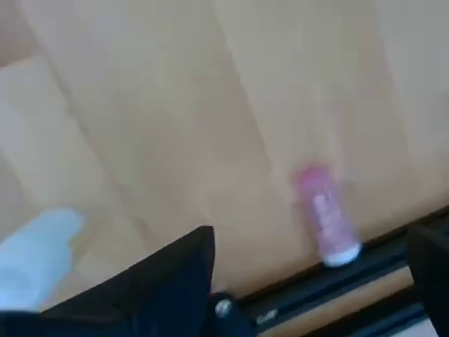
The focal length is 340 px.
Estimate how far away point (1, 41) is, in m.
0.17
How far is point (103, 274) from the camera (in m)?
0.22
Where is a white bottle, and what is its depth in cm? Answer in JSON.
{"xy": [17, 276], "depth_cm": 15.1}
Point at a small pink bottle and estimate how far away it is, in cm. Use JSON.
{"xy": [339, 246], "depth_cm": 22.9}
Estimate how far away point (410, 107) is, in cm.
23.2
